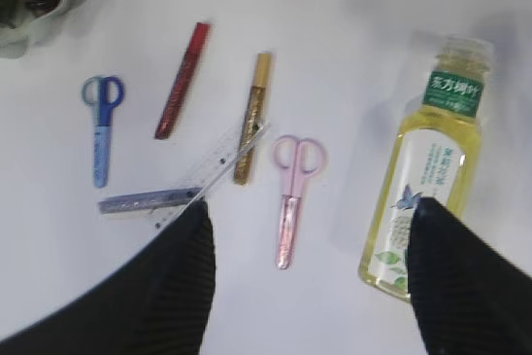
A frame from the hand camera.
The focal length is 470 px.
Measuring the gap starting at the blue butterfly and ending at the gripper, which direction would the ruler point, from the camera's view, left or right? Format: JSON
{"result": "left"}
If the image were cropped to keep only x >= width / 2, would the blue butterfly be cut out? Format: JSON
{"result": "no"}
